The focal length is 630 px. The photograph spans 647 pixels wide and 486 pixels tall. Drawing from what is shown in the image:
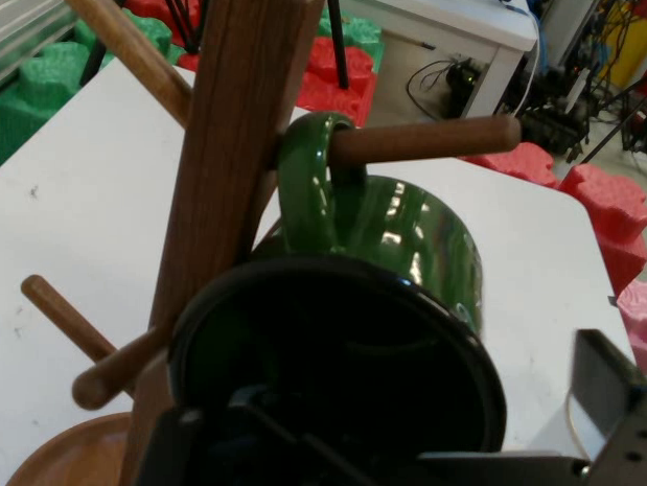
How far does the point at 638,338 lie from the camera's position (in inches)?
40.00

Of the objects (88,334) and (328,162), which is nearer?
(328,162)

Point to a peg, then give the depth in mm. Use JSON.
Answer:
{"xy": [423, 140], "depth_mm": 155}

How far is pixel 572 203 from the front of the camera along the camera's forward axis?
0.786 metres

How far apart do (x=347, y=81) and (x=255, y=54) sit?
0.856m

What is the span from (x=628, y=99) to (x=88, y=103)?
7.635 ft

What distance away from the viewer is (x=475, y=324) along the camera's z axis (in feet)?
0.563

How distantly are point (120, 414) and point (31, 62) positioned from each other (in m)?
0.570

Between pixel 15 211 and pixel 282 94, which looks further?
pixel 15 211

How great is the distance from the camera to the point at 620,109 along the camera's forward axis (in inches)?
106.64

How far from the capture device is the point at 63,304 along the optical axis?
23.3 centimetres

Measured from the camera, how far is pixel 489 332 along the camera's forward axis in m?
0.561

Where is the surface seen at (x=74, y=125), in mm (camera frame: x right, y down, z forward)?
(-246, -116, 629)

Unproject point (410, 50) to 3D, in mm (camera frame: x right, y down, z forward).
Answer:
(365, -812, 2677)

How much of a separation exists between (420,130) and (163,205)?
45.1 cm

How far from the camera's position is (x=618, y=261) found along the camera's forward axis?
0.923 m

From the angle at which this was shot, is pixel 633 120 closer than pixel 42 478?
No

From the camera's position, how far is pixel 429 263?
0.562 ft
